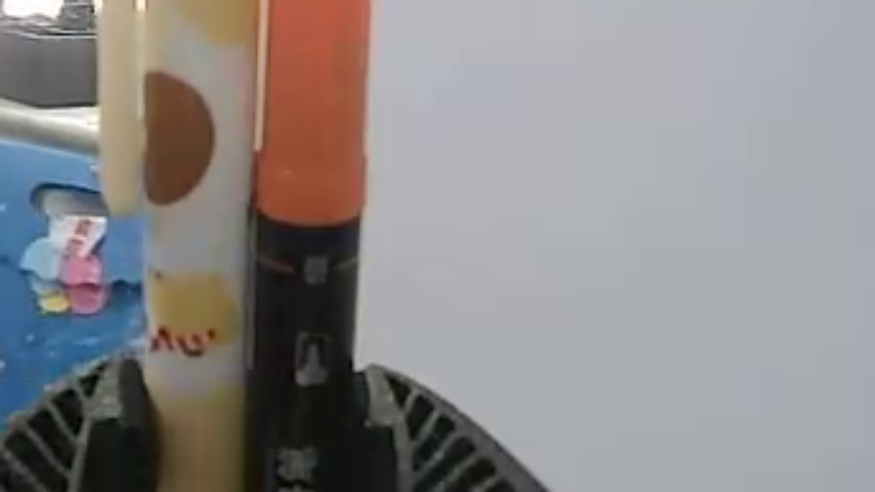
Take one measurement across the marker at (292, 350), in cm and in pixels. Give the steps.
Physical span ≈ 1.1 cm
Edge pixels: (253, 349), (352, 353)
Span in pixels = √((352 − 253)² + (353 − 349)²) = 99 px
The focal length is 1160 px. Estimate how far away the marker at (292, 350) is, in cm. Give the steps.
Distance = focal length × physical span ÷ span in pixels = 1160 × 1.1 ÷ 99 = 12.9 cm
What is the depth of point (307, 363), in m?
0.119
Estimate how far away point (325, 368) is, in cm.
12.0
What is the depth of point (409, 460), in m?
0.110
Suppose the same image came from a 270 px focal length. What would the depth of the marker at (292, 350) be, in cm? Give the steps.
Distance = focal length × physical span ÷ span in pixels = 270 × 1.1 ÷ 99 = 3.0 cm
